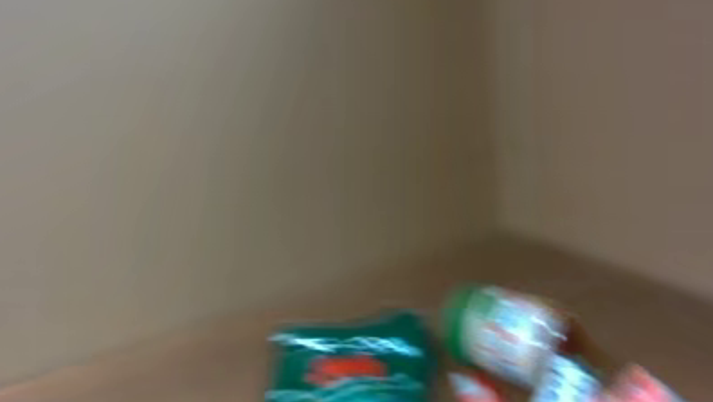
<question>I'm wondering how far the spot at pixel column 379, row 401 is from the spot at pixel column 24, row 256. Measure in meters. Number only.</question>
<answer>0.37</answer>
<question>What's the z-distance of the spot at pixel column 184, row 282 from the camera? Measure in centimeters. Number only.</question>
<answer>63</answer>
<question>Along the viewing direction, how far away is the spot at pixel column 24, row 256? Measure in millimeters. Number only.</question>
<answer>548</answer>
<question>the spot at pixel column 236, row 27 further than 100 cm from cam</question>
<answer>no</answer>
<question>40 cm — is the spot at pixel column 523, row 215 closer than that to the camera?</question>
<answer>no</answer>
